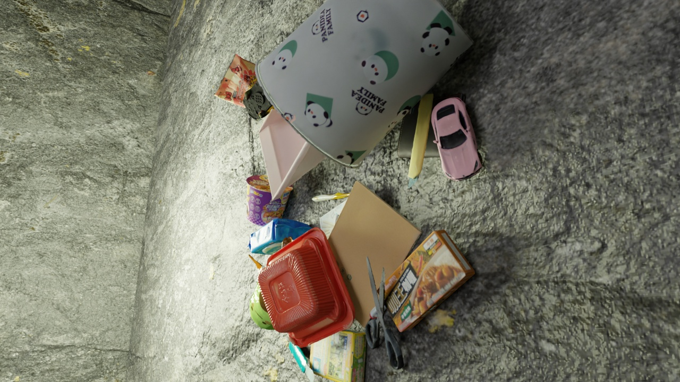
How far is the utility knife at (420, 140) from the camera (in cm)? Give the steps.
Edge pixels: (427, 93), (412, 185)
Actual size parallel to the image plane: about 14.2 cm
Size in the image = sqrt((427 - 412)^2 + (185 - 93)^2) = 93 px
Focal length: about 490 px
Distance = focal length * actual size / size in the image = 490 * 14.2 / 93 = 74.8 cm
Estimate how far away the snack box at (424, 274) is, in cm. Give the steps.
Edge pixels: (387, 310), (459, 249)
Actual size parallel to the image plane: about 13.4 cm
Size in the image = sqrt((459 - 387)^2 + (310 - 249)^2) = 94 px
Distance = focal length * actual size / size in the image = 490 * 13.4 / 94 = 69.9 cm
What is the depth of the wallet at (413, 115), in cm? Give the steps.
Edge pixels: (398, 155), (464, 94)
Actual size parallel to the image plane: about 14.1 cm
Size in the image = sqrt((464 - 398)^2 + (155 - 94)^2) = 90 px
Distance = focal length * actual size / size in the image = 490 * 14.1 / 90 = 76.8 cm
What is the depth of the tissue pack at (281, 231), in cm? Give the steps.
Edge pixels: (251, 252), (298, 221)
Actual size parallel to the image plane: about 12.4 cm
Size in the image = sqrt((298 - 251)^2 + (252 - 221)^2) = 56 px
Distance = focal length * actual size / size in the image = 490 * 12.4 / 56 = 108.5 cm
